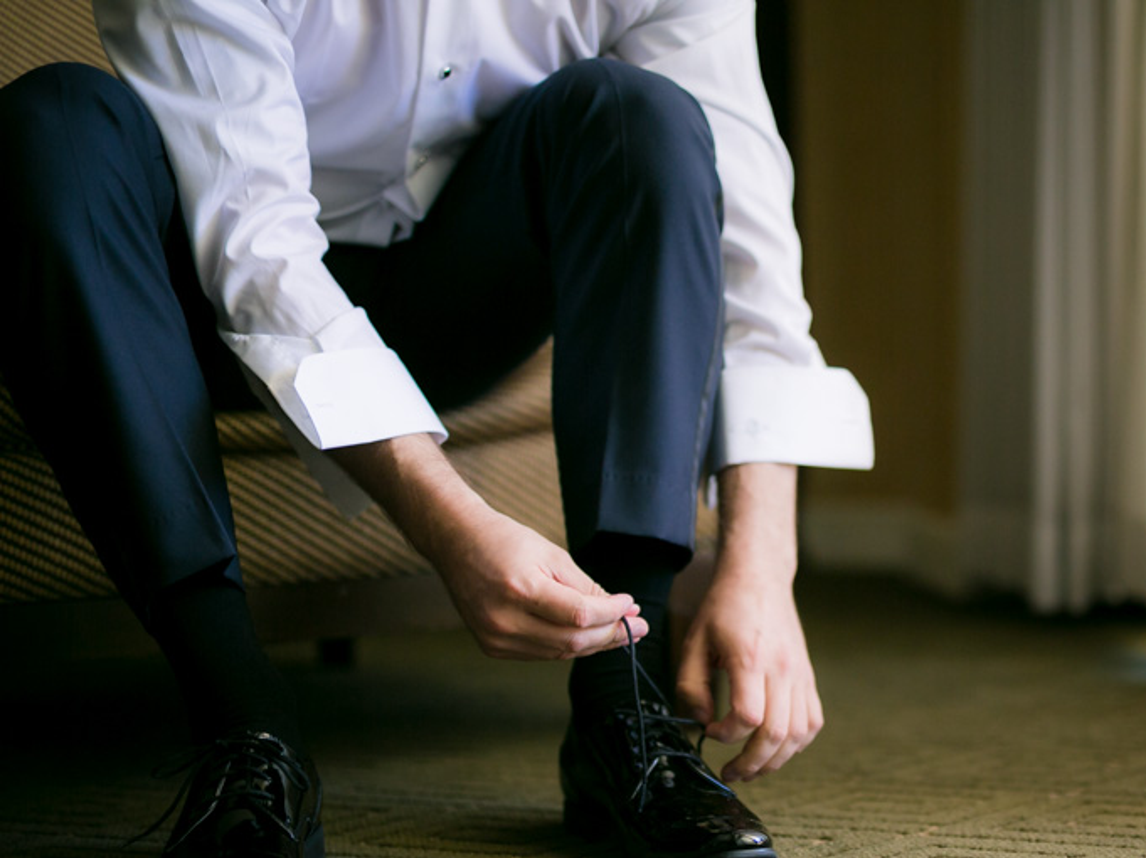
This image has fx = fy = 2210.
<question>How much is the width of the black sock at [650, 598] in centimetres?</question>
<answer>9</answer>
<question>How wide should I open the fingers to get around the french cuff at [335, 396] in centimetres?</question>
<answer>11</answer>
<question>Give me the range from the camera to the black patent dress shoe at [657, 798]. Report lengths in centimetres.</question>
<answer>179</answer>
